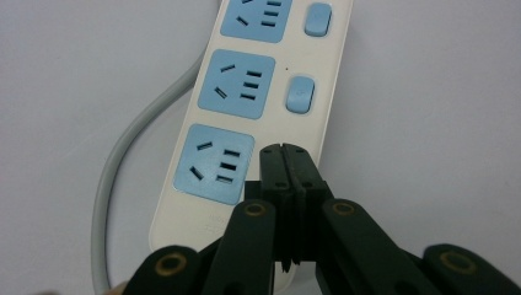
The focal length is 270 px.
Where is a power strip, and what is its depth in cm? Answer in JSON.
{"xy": [258, 97], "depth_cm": 13.2}
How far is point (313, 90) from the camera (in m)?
0.129
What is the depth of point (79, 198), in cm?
16.7
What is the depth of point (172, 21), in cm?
18.7
